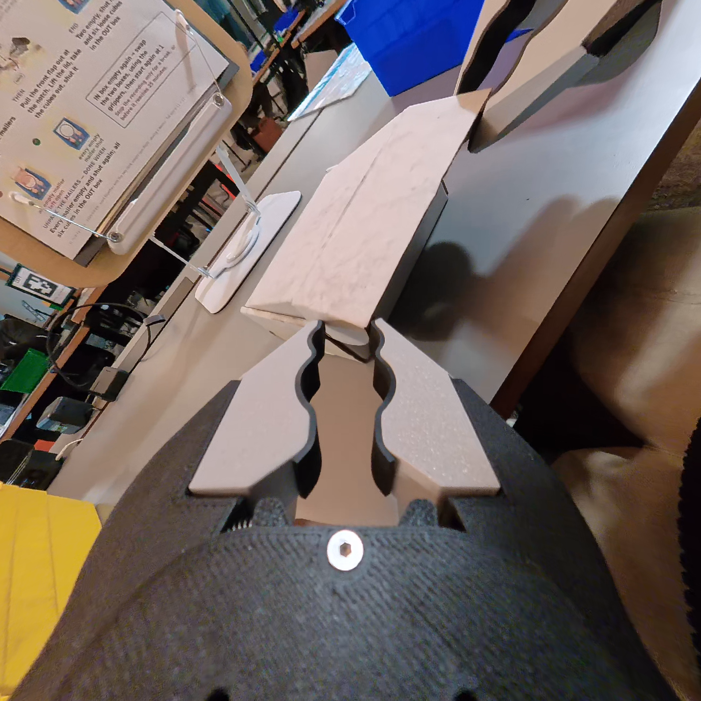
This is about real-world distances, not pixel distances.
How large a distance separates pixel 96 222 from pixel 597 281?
0.47 meters

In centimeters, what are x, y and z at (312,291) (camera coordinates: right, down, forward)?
(-2.0, -3.1, 15.3)

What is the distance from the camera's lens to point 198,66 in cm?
32.6

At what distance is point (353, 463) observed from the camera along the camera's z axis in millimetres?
176

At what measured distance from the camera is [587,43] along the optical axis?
0.11 meters

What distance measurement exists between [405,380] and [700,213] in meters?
0.27

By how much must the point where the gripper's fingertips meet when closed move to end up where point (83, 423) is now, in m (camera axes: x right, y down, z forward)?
(-0.521, 0.157, 0.420)

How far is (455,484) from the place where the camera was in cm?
6.5

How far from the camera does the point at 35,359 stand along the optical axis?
1504 mm

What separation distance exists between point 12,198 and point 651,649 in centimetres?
56.2

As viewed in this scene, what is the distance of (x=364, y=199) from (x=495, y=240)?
0.292 ft

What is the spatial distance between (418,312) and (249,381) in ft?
0.45

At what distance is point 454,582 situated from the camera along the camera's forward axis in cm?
4.7

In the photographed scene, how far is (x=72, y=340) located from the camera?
4.776 feet

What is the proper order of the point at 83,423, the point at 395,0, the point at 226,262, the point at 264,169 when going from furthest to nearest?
the point at 264,169 → the point at 83,423 → the point at 226,262 → the point at 395,0

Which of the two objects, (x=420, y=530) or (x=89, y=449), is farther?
(x=89, y=449)

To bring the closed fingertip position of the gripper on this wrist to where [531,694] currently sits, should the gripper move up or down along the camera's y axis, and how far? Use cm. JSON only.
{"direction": "down", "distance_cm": 5.8}

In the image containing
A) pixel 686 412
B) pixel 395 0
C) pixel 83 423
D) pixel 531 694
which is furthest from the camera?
pixel 83 423

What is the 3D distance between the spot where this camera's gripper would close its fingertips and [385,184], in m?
0.08

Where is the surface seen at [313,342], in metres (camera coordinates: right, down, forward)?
(-0.015, -0.003, 0.116)

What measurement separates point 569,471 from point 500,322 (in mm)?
118

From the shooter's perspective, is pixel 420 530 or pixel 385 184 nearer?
pixel 420 530

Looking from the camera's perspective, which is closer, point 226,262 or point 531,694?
point 531,694

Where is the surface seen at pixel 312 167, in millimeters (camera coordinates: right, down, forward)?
(-61, -295, 472)

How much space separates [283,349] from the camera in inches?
4.31

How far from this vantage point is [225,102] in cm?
33.0

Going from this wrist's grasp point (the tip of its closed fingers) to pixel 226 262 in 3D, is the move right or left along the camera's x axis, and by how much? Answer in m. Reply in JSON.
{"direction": "left", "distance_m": 0.208}
